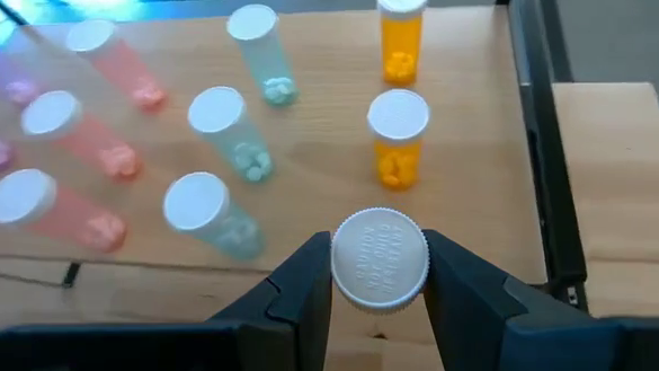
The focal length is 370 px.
**How far away from the viewer does point (28, 96) sit?
1. 13.3cm 2. 60.0cm 3. 28.3cm 4. 6.3cm**
3

**What's the 3D distance the light-wood shelf board @ (317, 149) to the white cap @ (380, 257)?
1. 22.8cm 2. 14.4cm 3. 36.3cm 4. 57.7cm**
2

**Please tell me the depth of point (340, 137) as seen from the camera.
1. 11.5cm 2. 23.3cm 3. 47.4cm 4. 5.7cm**
2

**Depth order question: does the white cap @ (380, 257) come after the light-wood shelf board @ (317, 149) going away from the camera?
1. Yes 2. No**
2

**Depth-wise, which is further back, point (507, 360) or point (438, 162)?
1. point (438, 162) 2. point (507, 360)**
1

**Is the distance from the camera to point (561, 257) smaller than the distance from the camera to point (276, 78)?
1. No 2. Yes**
2

